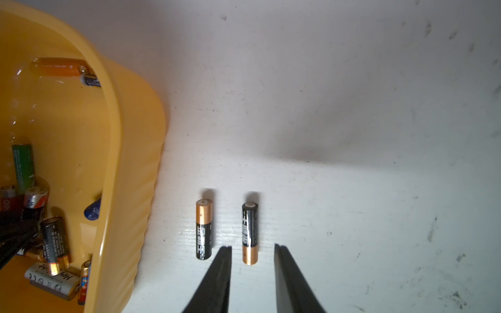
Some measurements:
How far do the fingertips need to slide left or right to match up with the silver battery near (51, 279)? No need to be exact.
19 cm to the left
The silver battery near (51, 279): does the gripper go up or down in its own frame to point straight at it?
down
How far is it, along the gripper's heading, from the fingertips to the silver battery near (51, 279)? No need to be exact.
about 4 cm
